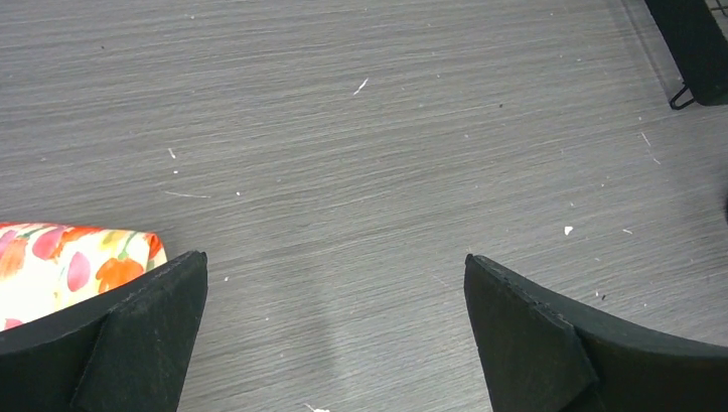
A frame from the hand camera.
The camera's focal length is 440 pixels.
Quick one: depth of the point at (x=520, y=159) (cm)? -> The camera sees the point at (x=520, y=159) at a depth of 43.4 cm.
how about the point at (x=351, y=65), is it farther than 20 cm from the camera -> yes
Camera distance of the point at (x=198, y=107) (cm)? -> Relative to the camera, the point at (x=198, y=107) sits at a depth of 38.2 cm.
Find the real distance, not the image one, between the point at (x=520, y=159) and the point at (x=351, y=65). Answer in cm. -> Straight-line distance, the point at (x=520, y=159) to the point at (x=351, y=65): 18.9 cm.
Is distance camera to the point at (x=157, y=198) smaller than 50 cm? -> yes
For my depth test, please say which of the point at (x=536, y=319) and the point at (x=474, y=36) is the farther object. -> Of the point at (x=536, y=319) and the point at (x=474, y=36), the more distant from the viewpoint is the point at (x=474, y=36).
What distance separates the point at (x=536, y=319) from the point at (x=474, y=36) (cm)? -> The actual distance between the point at (x=536, y=319) and the point at (x=474, y=36) is close to 43.5 cm.
